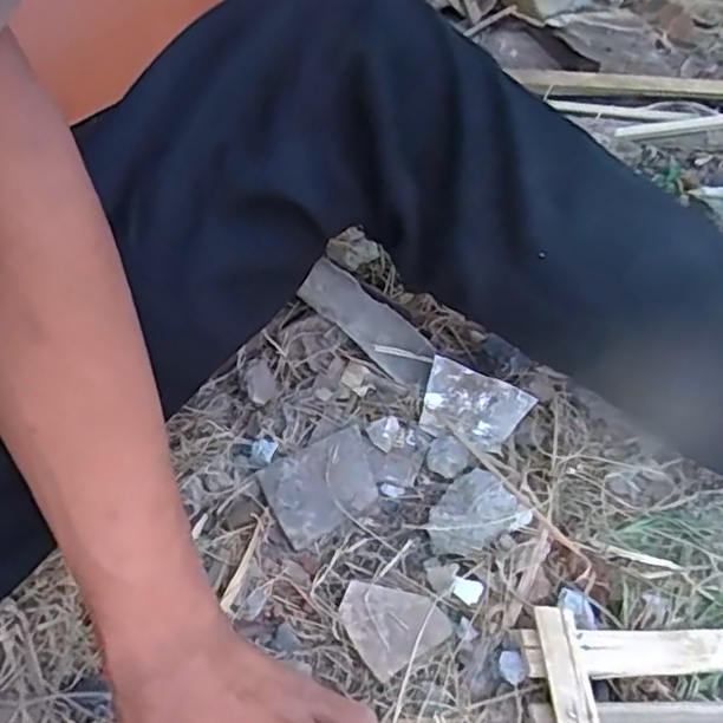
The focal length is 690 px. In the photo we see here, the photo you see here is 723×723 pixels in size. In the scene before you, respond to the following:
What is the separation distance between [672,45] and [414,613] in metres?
0.703

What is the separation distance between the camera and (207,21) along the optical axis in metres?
0.349

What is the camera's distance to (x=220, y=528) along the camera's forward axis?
16.59 inches

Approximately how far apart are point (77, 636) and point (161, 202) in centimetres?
23.9

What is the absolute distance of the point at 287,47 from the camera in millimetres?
342

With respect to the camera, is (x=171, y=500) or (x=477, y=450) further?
(x=477, y=450)

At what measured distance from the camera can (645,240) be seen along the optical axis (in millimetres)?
366

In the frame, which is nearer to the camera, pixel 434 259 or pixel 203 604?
pixel 203 604

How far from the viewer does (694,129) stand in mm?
636

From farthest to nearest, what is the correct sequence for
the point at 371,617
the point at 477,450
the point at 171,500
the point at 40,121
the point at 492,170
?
the point at 477,450, the point at 371,617, the point at 492,170, the point at 171,500, the point at 40,121

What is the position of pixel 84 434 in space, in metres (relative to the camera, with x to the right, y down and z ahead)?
(-0.113, 0.030, 0.280)

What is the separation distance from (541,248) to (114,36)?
0.473 meters

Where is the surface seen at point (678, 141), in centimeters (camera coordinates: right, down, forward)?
(29.3, -20.3, 63.4)

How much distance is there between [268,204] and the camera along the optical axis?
0.330 meters

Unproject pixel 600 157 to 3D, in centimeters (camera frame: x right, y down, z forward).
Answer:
(13.0, -11.1, 37.4)

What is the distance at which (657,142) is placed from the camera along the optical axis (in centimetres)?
63.2

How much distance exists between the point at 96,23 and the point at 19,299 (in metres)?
0.474

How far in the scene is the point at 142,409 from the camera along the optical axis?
29.6 centimetres

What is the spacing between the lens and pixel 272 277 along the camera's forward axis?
346 mm

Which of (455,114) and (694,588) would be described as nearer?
(455,114)

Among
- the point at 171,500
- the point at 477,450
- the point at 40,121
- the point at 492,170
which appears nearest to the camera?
the point at 40,121

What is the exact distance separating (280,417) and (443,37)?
256mm

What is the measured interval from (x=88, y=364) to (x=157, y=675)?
0.140 metres
